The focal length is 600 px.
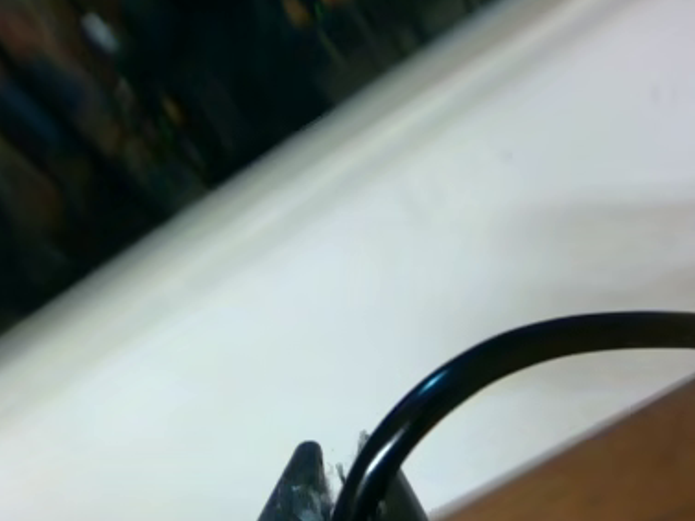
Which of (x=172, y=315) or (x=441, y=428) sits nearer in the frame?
(x=172, y=315)

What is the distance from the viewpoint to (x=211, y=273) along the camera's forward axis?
41.5 centimetres

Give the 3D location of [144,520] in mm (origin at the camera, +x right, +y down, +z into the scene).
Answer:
(-179, 230, 513)

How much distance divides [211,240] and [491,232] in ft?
0.66

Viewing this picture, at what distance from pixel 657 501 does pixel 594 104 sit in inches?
13.16

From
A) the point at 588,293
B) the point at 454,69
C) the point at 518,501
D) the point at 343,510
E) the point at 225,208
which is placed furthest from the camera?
the point at 518,501

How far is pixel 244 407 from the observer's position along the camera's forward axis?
47.3cm

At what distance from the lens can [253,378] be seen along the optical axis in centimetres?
46.0

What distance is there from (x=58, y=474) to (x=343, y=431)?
236 mm

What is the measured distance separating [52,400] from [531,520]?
0.42m

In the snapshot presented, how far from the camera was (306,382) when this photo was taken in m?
0.47

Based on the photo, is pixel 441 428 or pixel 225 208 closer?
pixel 225 208

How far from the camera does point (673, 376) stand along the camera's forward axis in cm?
55.4

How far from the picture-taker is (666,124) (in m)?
0.42

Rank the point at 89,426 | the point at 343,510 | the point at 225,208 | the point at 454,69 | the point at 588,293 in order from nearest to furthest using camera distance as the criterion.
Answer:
the point at 343,510 < the point at 454,69 < the point at 225,208 < the point at 89,426 < the point at 588,293

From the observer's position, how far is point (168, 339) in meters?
0.43

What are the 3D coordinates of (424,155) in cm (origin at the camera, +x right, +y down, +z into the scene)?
(5.1, -6.9, 39.9)

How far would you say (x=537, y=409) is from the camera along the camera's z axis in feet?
1.77

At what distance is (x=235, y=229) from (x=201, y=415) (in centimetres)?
16.1

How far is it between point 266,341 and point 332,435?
0.12m

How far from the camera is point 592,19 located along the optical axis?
378 mm

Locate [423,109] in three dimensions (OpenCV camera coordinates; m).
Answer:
(0.048, -0.097, 0.392)

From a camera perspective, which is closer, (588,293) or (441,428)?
(588,293)
